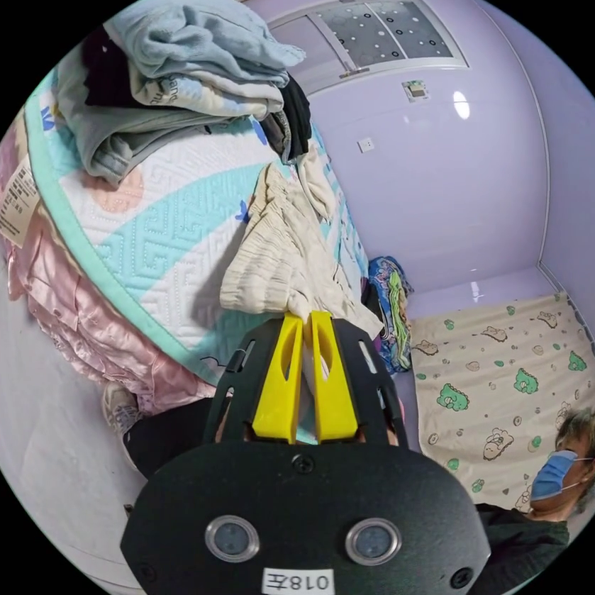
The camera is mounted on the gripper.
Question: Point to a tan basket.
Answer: I'd need a view that shows the tan basket, and this one doesn't.

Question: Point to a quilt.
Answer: (172, 213)

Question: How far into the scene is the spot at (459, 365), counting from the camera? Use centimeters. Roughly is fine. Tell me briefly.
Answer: Looks like 144 centimeters.

